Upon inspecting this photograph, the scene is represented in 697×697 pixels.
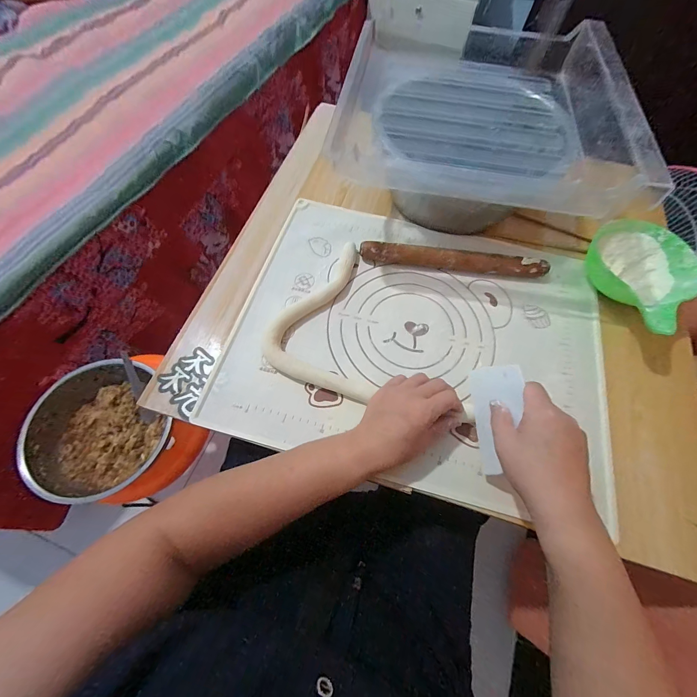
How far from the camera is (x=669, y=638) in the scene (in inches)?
15.37

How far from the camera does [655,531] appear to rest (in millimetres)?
337

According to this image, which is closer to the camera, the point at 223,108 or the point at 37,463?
the point at 37,463

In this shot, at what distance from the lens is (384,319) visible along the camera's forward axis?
1.441ft

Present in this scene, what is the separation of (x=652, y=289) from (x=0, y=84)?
1384 millimetres

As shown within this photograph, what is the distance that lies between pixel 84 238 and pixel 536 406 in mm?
803

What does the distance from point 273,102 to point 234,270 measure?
0.828 metres

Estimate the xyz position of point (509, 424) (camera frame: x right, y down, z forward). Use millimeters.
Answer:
(154, 73, 292)

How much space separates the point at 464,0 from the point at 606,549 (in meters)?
1.748

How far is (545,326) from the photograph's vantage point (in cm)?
44.3

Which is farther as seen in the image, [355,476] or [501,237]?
[501,237]

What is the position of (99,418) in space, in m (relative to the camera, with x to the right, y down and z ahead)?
(-0.449, 0.127, 0.552)

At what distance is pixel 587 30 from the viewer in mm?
459

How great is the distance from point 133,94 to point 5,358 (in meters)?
0.648

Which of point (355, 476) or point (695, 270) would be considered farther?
point (695, 270)

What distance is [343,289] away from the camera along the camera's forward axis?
0.456 m

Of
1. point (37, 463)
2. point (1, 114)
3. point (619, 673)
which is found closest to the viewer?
point (619, 673)

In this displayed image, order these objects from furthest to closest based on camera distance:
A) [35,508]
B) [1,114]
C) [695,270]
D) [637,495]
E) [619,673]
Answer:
[1,114] > [35,508] > [695,270] > [637,495] > [619,673]

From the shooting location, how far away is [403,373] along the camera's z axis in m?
0.402

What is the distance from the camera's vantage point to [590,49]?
44.0 cm

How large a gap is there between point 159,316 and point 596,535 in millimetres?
938

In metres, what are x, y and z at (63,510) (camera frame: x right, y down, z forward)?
(-0.630, 0.359, 0.675)

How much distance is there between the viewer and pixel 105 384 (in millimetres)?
580
